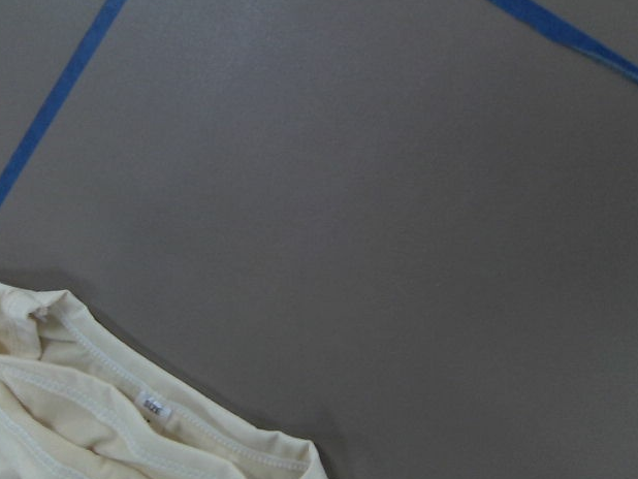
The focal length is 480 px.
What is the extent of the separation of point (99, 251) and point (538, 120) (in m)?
0.225

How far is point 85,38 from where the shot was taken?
0.254 m

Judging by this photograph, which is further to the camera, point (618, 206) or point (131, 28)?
point (131, 28)

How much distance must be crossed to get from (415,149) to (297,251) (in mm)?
74

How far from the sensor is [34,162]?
10.21 inches

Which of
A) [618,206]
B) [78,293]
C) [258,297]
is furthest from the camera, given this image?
[78,293]

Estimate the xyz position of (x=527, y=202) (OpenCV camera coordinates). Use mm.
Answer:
(91, -16, 210)

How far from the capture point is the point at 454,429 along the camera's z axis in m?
0.218

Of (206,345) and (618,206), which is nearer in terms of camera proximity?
(618,206)

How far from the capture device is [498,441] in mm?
215

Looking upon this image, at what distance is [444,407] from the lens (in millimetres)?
219

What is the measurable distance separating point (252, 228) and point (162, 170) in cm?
5.7

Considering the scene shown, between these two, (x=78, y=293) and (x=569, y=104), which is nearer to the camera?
(x=569, y=104)

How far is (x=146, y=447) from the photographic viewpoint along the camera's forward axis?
0.817 feet

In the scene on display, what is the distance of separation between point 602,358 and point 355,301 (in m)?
0.108

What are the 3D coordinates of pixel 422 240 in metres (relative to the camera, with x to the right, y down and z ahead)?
(0.048, 0.000, 0.220)

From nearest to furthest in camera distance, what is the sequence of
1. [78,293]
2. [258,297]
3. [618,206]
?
[618,206], [258,297], [78,293]

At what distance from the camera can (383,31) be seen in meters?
0.222

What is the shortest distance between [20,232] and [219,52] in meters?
0.148

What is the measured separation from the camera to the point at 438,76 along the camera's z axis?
21.8 centimetres

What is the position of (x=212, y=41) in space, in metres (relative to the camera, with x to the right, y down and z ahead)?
(-0.054, -0.100, 0.240)

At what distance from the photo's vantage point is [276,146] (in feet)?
0.768

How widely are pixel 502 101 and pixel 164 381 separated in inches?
8.39
